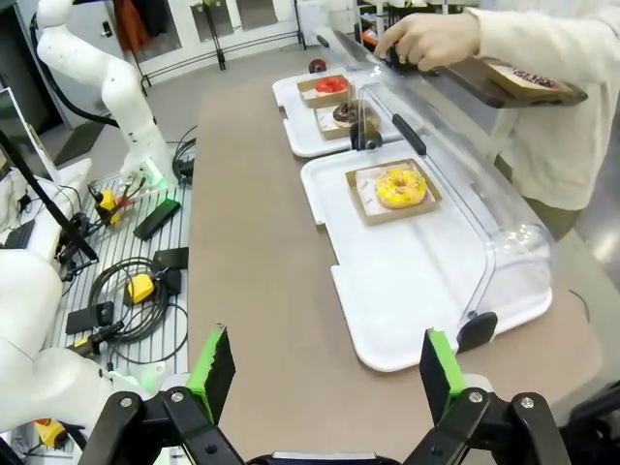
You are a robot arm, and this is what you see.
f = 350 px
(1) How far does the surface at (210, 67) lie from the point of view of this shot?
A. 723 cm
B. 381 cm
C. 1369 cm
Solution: B.
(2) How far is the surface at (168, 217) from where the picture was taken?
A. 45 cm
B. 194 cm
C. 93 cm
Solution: C.
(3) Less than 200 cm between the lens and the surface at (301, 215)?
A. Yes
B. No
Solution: A.
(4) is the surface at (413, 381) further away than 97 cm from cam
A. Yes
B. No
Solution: B.
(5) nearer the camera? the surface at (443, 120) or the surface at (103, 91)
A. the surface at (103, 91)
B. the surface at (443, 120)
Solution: B.
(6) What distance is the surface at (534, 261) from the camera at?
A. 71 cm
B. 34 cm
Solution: B.
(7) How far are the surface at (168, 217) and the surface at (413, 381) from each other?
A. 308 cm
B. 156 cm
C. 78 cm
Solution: C.
